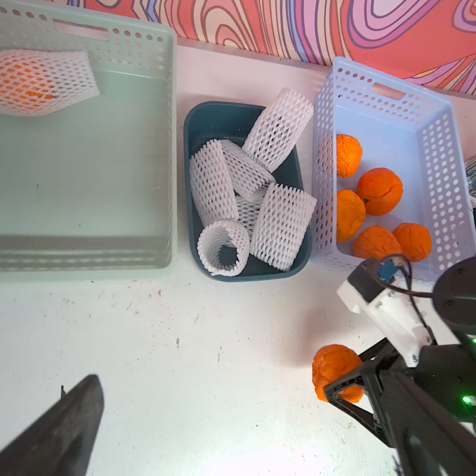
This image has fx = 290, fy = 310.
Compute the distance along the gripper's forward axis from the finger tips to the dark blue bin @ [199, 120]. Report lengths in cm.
I'd say 38.3 centimeters.
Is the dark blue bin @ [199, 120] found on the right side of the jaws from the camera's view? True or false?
false
